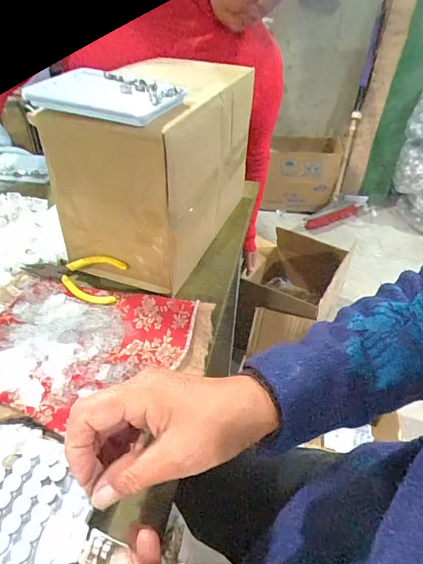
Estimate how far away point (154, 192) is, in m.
0.39
